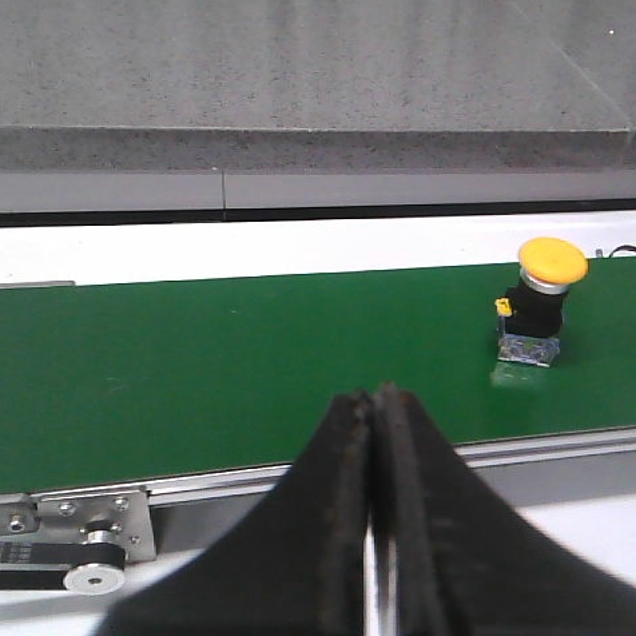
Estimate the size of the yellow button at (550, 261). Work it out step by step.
True span ≈ 3.7 cm
Edges: (520, 261), (587, 261)
Apparent span = 587 - 520 = 67 px
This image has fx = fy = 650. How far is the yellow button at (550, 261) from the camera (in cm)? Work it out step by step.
Depth = focal length * true span / apparent span = 650 * 3.7 / 67 = 35.9 cm
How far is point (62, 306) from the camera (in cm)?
40.3
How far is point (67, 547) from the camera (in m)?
0.312
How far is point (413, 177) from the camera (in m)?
0.612
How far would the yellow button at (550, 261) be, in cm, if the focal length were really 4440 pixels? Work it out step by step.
Depth = focal length * true span / apparent span = 4440 * 3.7 / 67 = 245.2 cm
